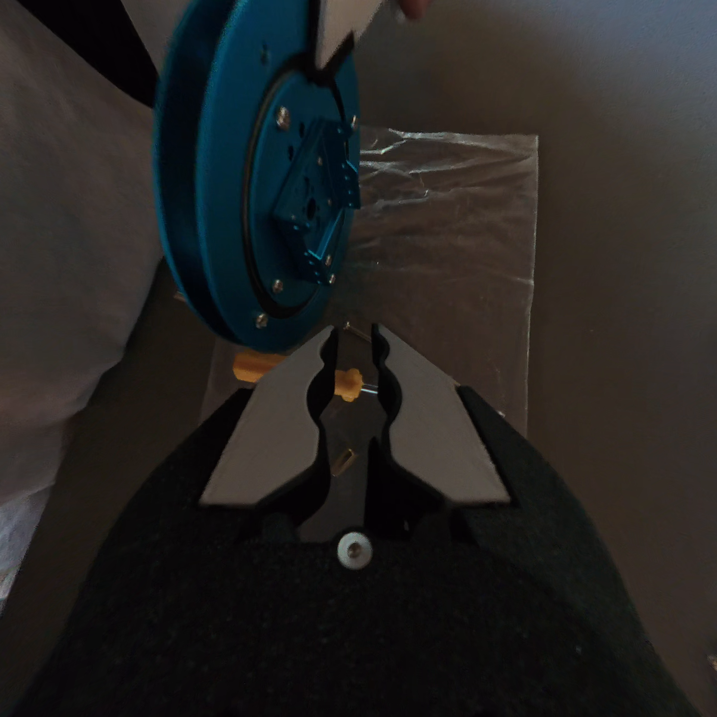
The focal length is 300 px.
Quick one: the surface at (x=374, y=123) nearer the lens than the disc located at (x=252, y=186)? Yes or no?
no

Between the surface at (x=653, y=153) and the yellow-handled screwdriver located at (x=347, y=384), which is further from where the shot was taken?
Measured from the camera, the farther of the yellow-handled screwdriver located at (x=347, y=384) and the surface at (x=653, y=153) is the surface at (x=653, y=153).

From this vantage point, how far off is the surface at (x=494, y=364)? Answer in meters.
The surface at (x=494, y=364) is at a depth of 0.165 m.

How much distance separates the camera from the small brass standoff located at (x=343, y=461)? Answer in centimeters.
The small brass standoff located at (x=343, y=461) is at a depth of 16.0 cm.

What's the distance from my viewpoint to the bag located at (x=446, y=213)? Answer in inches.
Seen from the camera, the bag located at (x=446, y=213) lies at a depth of 7.2 in.

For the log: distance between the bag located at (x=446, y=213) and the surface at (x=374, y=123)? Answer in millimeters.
In the real scene, the bag located at (x=446, y=213) and the surface at (x=374, y=123) are separated by 81 mm, point to point.

